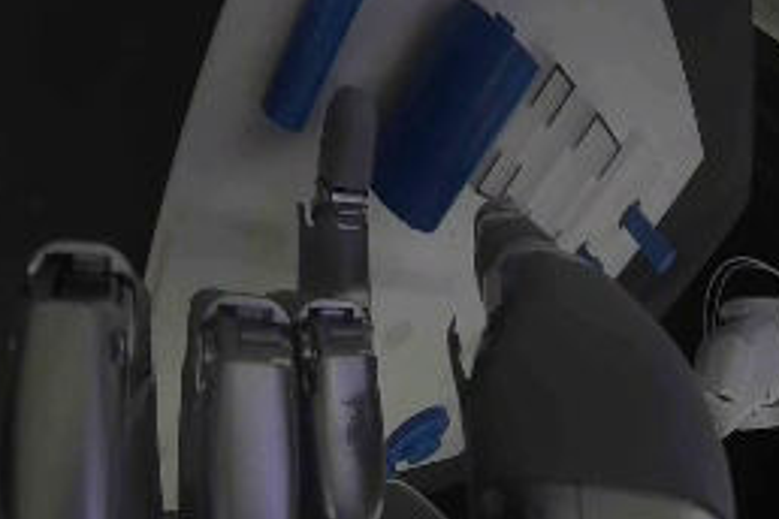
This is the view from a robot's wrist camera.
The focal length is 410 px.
true width of the cylinder at column 457, row 101: 0.03 meters
